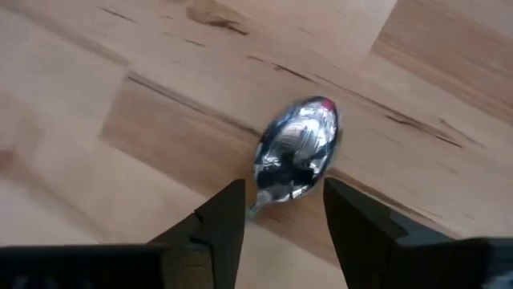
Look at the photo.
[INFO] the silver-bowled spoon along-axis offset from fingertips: 0.8 inches
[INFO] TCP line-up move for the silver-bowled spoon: 0.3 inches to the right, then 0.4 inches up
